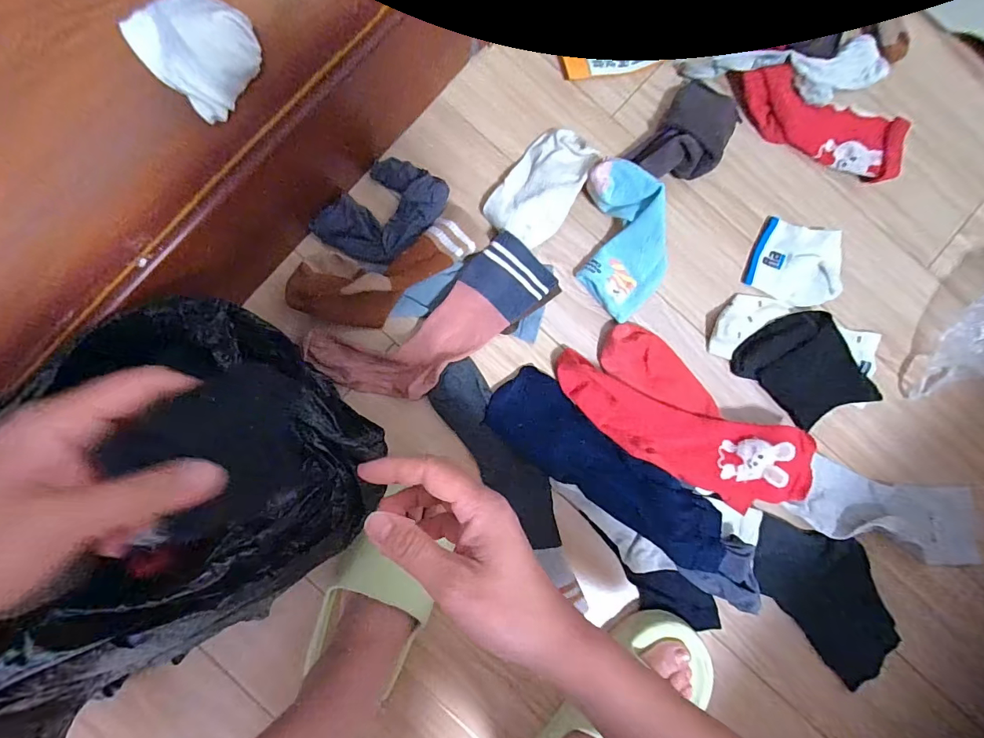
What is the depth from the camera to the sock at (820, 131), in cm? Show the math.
Edge pixels: (730, 81), (902, 162)
True span across the view ~ 22.1 cm
Span in pixels = sqrt((902 - 730)**2 + (162 - 81)**2) = 190 px
Focal length ~ 440 px
Distance from the camera = focal length * true span / span in pixels = 440 * 22.1 / 190 = 51.2 cm
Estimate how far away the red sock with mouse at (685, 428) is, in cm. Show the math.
Edge pixels: (564, 348), (799, 501)
True span across the view ~ 30.2 cm
Span in pixels = sqrt((799 - 564)**2 + (501 - 348)**2) = 280 px
Distance from the camera = focal length * true span / span in pixels = 440 * 30.2 / 280 = 47.5 cm
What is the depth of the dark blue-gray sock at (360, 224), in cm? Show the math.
Edge pixels: (338, 251), (427, 170)
True span across the view ~ 13.4 cm
Span in pixels = sqrt((427 - 338)**2 + (251 - 170)**2) = 120 px
Distance from the camera = focal length * true span / span in pixels = 440 * 13.4 / 120 = 49.1 cm
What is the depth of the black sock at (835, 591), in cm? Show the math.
Edge pixels: (763, 514), (888, 654)
True span across the view ~ 21.1 cm
Span in pixels = sqrt((888 - 763)**2 + (654 - 514)**2) = 188 px
Distance from the camera = focal length * true span / span in pixels = 440 * 21.1 / 188 = 49.4 cm
